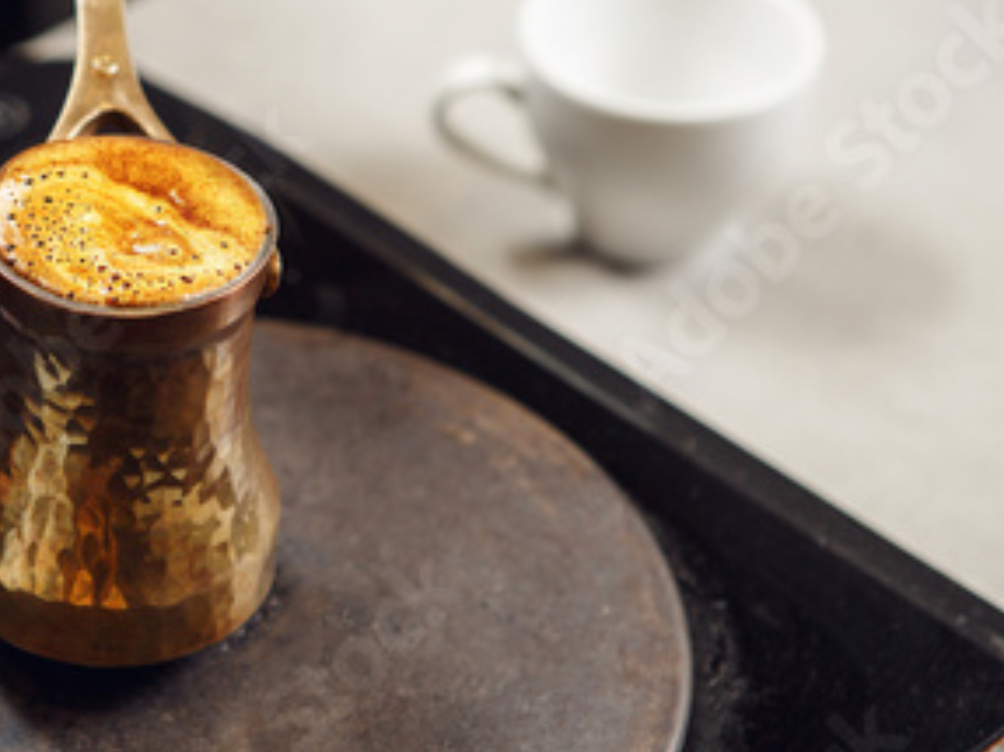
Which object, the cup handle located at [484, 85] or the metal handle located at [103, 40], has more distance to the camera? the cup handle
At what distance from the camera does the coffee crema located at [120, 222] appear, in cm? 58.6 cm
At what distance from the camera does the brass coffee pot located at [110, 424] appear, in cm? 58.1 cm
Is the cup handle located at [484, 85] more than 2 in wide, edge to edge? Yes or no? no
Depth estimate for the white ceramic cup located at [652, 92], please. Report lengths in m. 0.821 m
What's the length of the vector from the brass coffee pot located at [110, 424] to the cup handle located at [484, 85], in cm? 25.8 cm
